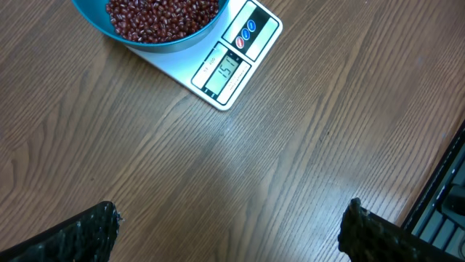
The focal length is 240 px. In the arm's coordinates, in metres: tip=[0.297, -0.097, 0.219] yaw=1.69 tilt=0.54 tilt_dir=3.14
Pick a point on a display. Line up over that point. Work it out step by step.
Display: pixel (225, 70)
Spot straight below the gripper: (220, 169)
Offset right in the image ≈ 0.006 m
Offset up in the image ≈ 0.131 m
Image right, in the arm's axes = (cos(yaw), sin(yaw)) = (cos(1.69), sin(1.69)) = (-0.119, 0.993)
Image up, in the arm's axes = (-sin(yaw), cos(yaw)) = (-0.993, -0.119)
Move = offset right · image right + offset up · image up = 0.006 · (-0.119, 0.993) + 0.131 · (-0.993, -0.119) = (-0.131, -0.010) m
Goal = tip + move = (0.297, -0.097) + (-0.131, -0.010) = (0.166, -0.107) m
Length of the move = √((-0.131)² + (-0.010)²) = 0.131 m
Lined up before the move (within 0.02 m)? 0.131 ≥ 0.02, so no
